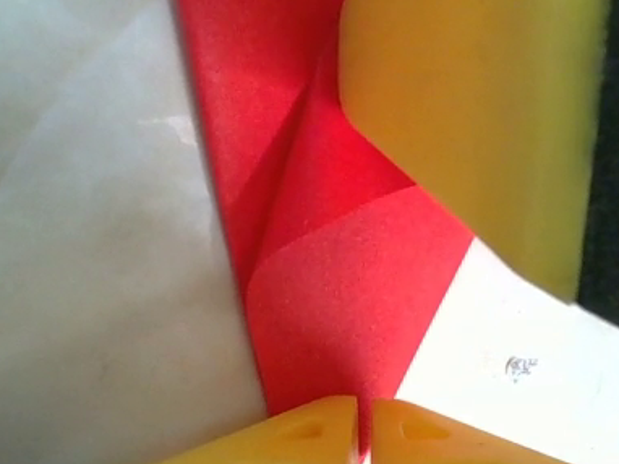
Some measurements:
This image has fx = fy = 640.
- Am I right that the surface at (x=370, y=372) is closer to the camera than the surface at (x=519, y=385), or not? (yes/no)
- Yes
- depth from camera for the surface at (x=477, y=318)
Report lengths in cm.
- 11.4 cm
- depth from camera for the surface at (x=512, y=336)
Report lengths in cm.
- 12.4 cm
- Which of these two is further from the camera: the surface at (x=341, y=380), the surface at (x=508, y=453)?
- The surface at (x=341, y=380)
